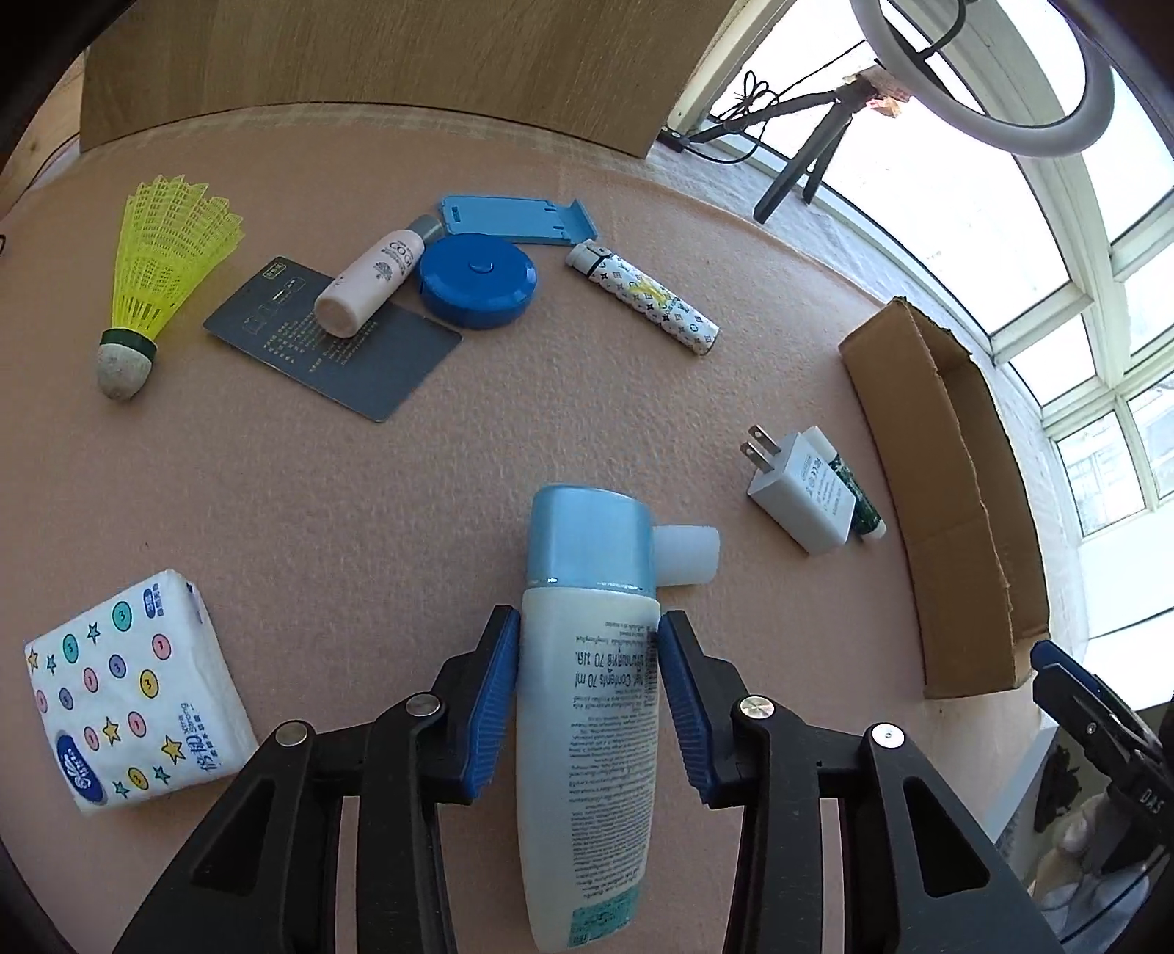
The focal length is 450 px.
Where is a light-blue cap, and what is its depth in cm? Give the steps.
Pixel: (588, 534)
Endpoints: (529, 534), (651, 544)
Span in pixels = sqrt((651 - 529)^2 + (544 - 534)^2) = 122 px
Actual span ≈ 3.5 cm
Depth = focal length * actual span / span in pixels = 450 * 3.5 / 122 = 12.9 cm
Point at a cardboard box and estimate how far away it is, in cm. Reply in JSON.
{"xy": [955, 481], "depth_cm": 19.3}
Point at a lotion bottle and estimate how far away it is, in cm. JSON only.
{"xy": [381, 269], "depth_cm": 13.7}
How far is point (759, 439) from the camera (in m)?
0.193
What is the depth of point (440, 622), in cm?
12.6
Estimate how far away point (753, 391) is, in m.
0.219
